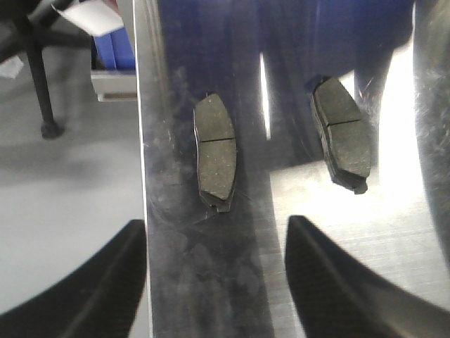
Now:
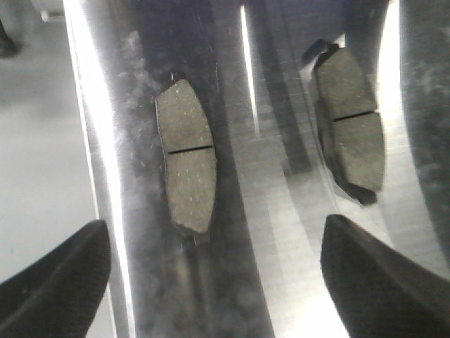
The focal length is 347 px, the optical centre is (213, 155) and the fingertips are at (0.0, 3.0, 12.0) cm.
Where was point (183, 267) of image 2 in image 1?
[207, 229]
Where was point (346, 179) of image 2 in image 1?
[339, 167]
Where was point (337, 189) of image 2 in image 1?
[333, 178]
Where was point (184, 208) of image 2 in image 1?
[210, 180]
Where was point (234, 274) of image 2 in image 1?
[248, 239]
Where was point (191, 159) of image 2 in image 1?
[217, 146]
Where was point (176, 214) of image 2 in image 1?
[204, 184]
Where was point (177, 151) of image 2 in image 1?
[208, 141]
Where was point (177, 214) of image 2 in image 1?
[205, 184]
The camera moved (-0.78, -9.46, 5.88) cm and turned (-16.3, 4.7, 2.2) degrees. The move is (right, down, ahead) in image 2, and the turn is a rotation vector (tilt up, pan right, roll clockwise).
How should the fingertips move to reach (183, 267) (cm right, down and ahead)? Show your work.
In image 1: (207, 229)
Lens distortion: small
With the camera's turn undone = (207, 229) rotated by (16.3, -4.7, -2.2) degrees = (180, 130)
Shift in y = 130 − 267 = -137 px
Pixels from centre = 130 − 155 = -25 px
Depth = (focal length × move down − pixels from centre × move ahead) / shift = (347 × (-9.46) − (-25) × 5.88) / (-137) = (-3282.62 − (-147)) / (-137) = -3135.62 / (-137) = 22.9 cm
Right of the camera = (x − centre x) × depth / focal length = (183 − 213) × 22.9 / 347 = -2.0 cm
Down from the camera = (y − centre y) × depth / focal length = (267 − 155) × 22.9 / 347 = 7.4 cm
From the fingertips = (right, down, depth) − fingertips = (-2.0, 7.4, 22.9) − (0.0, 3.0, 12.0) = (-2.0, 4.4, 10.9) cm
Between the fingers? no
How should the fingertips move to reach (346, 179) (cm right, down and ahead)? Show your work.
In image 1: (339, 167)
Lens distortion: small
With the camera's turn undone = (339, 167) rotated by (16.3, -4.7, -2.2) degrees = (309, 63)
Shift in y = 63 − 179 = -116 px
Pixels from centre = 63 − 155 = -92 px
Depth = (focal length × move down − pixels from centre × move ahead) / shift = (347 × (-9.46) − (-92) × 5.88) / (-116) = (-3282.62 − (-540.96)) / (-116) = -2741.66 / (-116) = 23.6 cm
Right of the camera = (x − centre x) × depth / focal length = (346 − 213) × 23.6 / 347 = 9.0 cm
Down from the camera = (y − centre y) × depth / focal length = (179 − 155) × 23.6 / 347 = 1.6 cm
From the fingertips = (right, down, depth) − fingertips = (9.0, 1.6, 23.6) − (0.0, 3.0, 12.0) = (9.0, -1.4, 11.6) cm
Between the fingers? no
